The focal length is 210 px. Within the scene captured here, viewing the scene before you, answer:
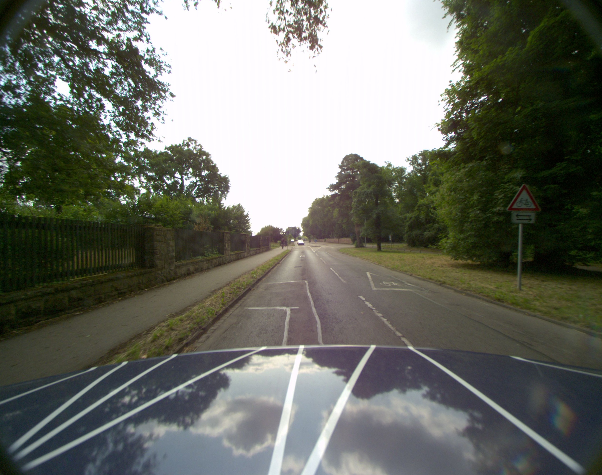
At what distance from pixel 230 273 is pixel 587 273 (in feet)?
51.8

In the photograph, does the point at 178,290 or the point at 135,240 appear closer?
the point at 135,240

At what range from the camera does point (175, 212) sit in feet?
96.9

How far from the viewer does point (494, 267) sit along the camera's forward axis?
31.8 ft

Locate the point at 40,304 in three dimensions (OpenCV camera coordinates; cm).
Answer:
(-476, 117, 385)

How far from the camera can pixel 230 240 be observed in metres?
14.6

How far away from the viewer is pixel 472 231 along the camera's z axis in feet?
29.0

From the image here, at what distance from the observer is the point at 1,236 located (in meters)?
3.55

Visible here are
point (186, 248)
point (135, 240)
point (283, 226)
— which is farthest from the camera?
point (283, 226)

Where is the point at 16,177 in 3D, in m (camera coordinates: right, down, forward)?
(-7.12, -1.56, 5.28)

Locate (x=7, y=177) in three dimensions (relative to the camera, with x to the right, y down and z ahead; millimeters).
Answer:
(-7005, -1487, 5030)

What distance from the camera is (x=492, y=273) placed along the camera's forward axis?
8597 millimetres

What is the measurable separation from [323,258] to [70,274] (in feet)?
51.8

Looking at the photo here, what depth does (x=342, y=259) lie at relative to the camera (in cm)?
1781

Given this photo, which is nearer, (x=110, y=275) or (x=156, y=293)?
(x=110, y=275)

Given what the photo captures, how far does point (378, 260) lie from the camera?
14956 millimetres

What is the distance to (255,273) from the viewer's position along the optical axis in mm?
10193

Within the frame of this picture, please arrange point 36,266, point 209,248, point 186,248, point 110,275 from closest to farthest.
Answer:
point 36,266
point 110,275
point 186,248
point 209,248

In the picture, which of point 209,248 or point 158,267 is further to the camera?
point 209,248

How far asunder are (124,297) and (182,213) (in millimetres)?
29888

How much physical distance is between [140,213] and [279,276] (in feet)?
86.1

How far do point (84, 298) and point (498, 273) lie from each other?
13.4 m

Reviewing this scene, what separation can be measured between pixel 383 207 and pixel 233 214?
85.1ft
